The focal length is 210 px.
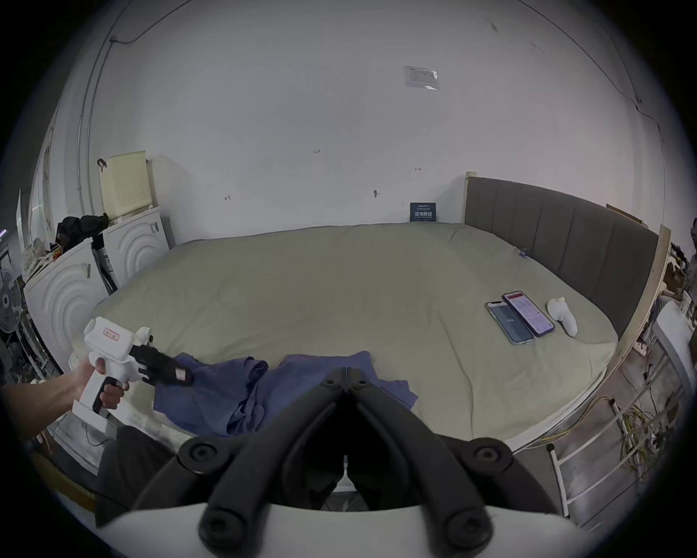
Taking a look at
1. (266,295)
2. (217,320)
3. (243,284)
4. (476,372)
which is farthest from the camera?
(243,284)

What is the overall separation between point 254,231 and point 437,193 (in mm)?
1227

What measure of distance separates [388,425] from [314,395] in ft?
0.117

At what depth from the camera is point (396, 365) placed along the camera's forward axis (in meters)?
0.331

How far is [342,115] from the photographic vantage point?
3.139 ft

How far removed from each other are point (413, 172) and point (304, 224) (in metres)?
0.760

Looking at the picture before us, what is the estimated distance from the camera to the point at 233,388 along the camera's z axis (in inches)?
9.93

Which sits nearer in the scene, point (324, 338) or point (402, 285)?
point (324, 338)

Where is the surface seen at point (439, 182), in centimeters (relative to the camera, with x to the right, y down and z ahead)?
(57.6, -61.2, 113.9)

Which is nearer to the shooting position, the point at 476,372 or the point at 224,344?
the point at 476,372

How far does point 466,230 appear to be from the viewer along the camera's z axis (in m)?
0.949

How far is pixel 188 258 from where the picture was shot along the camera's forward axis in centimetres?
89.4

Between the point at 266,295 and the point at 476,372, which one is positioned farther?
the point at 266,295

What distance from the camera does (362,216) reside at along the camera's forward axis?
4.094 feet

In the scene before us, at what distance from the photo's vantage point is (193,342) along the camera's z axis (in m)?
0.373

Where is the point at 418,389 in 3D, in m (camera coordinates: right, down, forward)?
(0.110, 0.173, 0.285)

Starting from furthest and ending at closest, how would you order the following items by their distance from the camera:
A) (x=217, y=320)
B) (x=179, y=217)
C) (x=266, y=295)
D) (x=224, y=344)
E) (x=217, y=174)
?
(x=179, y=217), (x=217, y=174), (x=266, y=295), (x=217, y=320), (x=224, y=344)

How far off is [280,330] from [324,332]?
0.096 m

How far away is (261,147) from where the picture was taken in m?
1.030

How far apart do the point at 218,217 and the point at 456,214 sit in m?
1.642

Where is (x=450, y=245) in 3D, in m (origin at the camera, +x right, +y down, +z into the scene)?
(0.422, -0.139, 0.781)

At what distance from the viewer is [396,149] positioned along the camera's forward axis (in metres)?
1.055

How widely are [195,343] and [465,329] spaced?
601 mm
